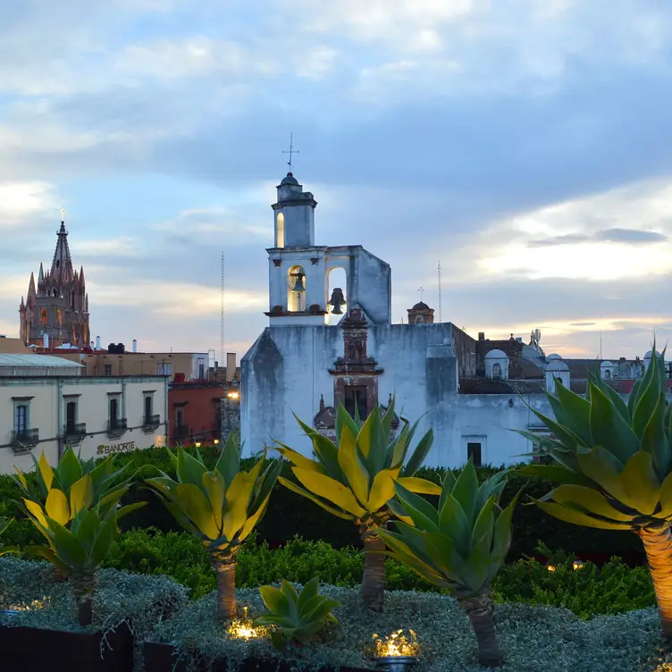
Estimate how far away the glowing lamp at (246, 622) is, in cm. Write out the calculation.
Edge pixels: (241, 607), (267, 636)
Physical size ~ 29.8 cm
Size in the image = sqrt((267 - 241)**2 + (636 - 607)**2) = 39 px
Focal length ~ 620 px
Distance from the camera = focal length * physical size / size in the image = 620 * 29.8 / 39 = 473.7 cm
